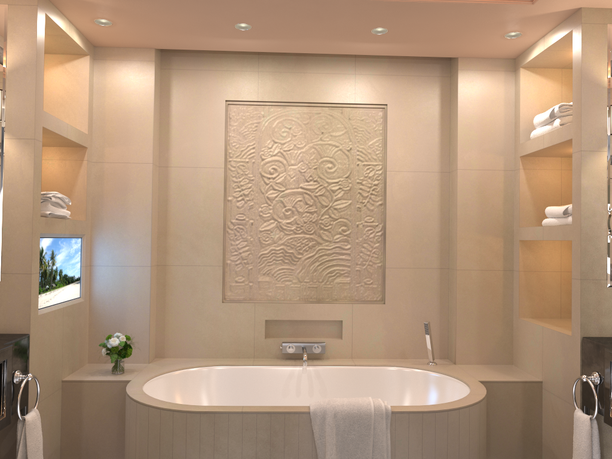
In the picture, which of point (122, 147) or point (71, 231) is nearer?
point (71, 231)

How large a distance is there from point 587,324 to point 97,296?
275 cm

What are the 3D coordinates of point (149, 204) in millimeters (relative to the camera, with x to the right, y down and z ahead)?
(-974, -158, 3289)

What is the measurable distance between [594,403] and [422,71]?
2.22m

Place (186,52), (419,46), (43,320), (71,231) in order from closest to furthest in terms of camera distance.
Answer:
1. (43,320)
2. (71,231)
3. (419,46)
4. (186,52)

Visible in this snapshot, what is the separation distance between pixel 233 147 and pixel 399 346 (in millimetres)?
1710

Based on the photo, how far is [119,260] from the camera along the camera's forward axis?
3.28m

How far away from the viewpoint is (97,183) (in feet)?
10.8

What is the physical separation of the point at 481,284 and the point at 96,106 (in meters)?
2.66

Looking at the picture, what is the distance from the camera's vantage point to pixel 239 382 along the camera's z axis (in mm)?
3256

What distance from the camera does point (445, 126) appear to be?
3534 mm

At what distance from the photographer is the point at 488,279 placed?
3.38 metres

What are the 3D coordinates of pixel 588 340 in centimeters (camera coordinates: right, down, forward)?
(136, 54, 255)

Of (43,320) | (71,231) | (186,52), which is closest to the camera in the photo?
(43,320)

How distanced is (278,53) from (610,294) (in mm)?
2413

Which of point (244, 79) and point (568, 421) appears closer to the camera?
point (568, 421)

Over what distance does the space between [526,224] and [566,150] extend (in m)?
0.50

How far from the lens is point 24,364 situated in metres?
2.44

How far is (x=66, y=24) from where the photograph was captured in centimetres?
287

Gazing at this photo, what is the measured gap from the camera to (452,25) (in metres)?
2.89

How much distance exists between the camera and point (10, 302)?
2.50 metres

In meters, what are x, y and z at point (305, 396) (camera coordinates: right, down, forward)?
(-0.01, 1.02, 3.24)

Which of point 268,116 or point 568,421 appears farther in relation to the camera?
point 268,116
